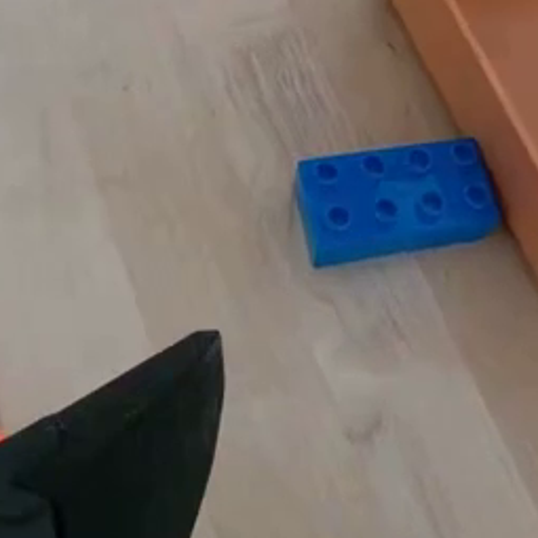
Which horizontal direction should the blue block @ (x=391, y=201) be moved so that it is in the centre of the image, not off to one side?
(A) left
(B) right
(A) left
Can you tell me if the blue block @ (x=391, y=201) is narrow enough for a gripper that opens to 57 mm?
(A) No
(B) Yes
(B) Yes
